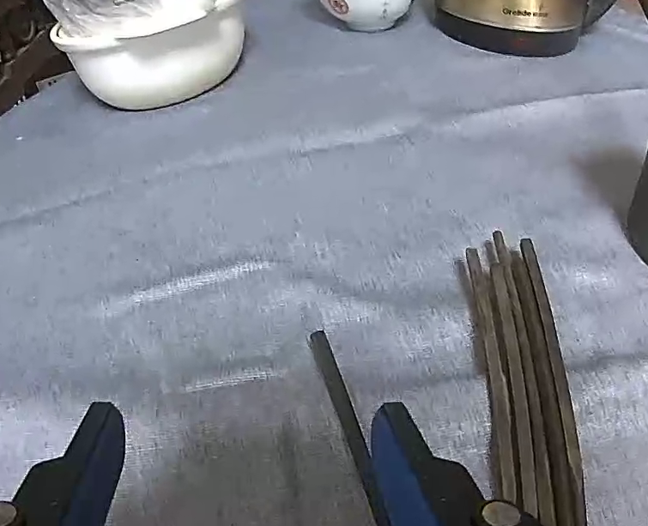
[request] Of pixel (113,19) and pixel (362,494), which one is farther from the camera?
a) pixel (362,494)
b) pixel (113,19)
[reply] b
[request] camera to pixel (501,263) distance pls
a) 6.4cm
b) 3.2cm
c) 12.8cm
d) 25.4cm
[reply] d
[request] Give me the direct distance from pixel (501,263) to pixel (362,494).
a) 7.0cm
b) 2.0cm
c) 13.2cm
d) 3.8cm
[reply] c
[request] Taking depth into account, what's the distance between pixel (621,372) and pixel (113,19)?
a) 79.0cm
b) 10.3cm
c) 40.1cm
d) 20.4cm
[reply] c
[request] Give the 3D distance separating pixel (507,237) and pixel (164,341).
a) 12.2cm
b) 19.0cm
[reply] b
[request] Which would the camera see as farther away: pixel (621,372) or pixel (164,341)?
a) pixel (164,341)
b) pixel (621,372)
[reply] a
[request] From where this photo was taken, how far away is pixel (507,237)?
a) 11.2cm
b) 43.9cm
c) 17.7cm
d) 27.9cm
[reply] d
[request] Where along the depth axis is pixel (239,515), counting from the camera?
a) 18.3cm
b) 38.6cm
c) 8.7cm
[reply] a
